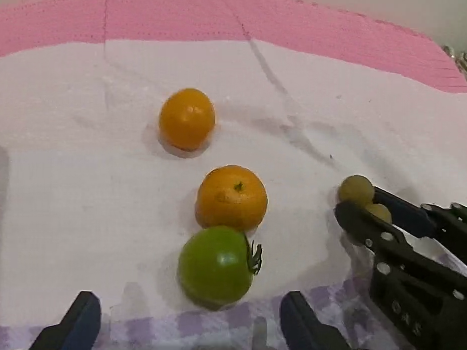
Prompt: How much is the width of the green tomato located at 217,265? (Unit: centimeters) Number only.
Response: 3.6

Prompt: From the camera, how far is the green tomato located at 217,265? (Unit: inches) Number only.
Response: 5.2

